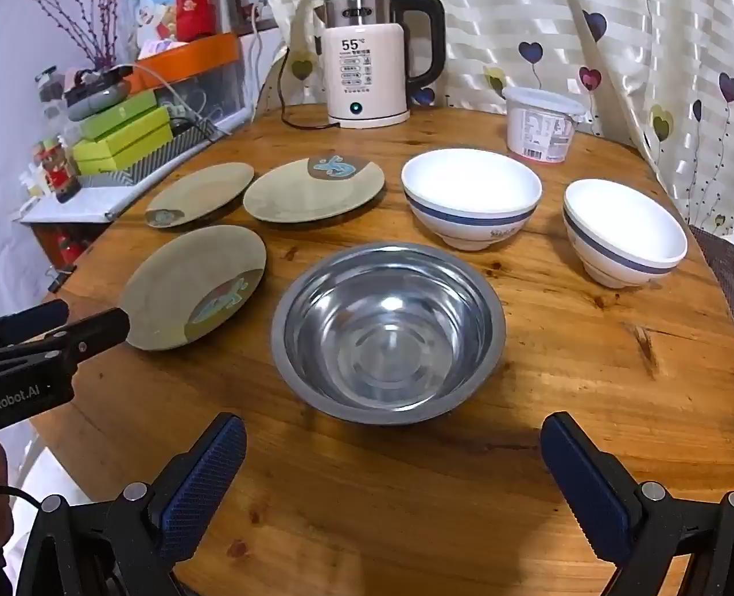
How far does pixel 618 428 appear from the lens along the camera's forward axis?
0.164 meters

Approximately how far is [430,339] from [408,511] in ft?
0.357

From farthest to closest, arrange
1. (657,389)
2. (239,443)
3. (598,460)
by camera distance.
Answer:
(657,389), (239,443), (598,460)

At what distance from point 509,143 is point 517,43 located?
0.281 metres

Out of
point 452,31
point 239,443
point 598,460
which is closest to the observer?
point 598,460

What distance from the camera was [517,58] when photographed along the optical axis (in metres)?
0.517

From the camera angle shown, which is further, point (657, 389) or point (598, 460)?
point (657, 389)

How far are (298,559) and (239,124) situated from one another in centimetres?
84.5

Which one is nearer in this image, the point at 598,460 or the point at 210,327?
the point at 598,460

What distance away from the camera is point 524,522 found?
0.139m

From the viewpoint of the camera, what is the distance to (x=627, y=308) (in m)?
0.228

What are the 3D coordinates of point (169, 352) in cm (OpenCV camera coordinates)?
(-15.3, 4.0, 24.1)

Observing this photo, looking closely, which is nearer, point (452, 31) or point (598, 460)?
point (598, 460)

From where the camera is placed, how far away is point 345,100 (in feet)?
1.669

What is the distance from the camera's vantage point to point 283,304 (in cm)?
20.8

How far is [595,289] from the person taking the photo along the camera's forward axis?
244 mm

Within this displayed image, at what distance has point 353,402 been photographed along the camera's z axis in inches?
7.64

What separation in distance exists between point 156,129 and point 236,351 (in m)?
0.582

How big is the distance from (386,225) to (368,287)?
0.343 ft

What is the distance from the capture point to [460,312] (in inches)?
8.40

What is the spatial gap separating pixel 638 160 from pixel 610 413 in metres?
0.534

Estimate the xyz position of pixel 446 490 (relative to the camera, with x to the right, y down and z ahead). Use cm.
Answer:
(4.0, 9.9, 15.8)

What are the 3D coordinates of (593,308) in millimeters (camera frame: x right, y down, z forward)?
(173, 7, 232)
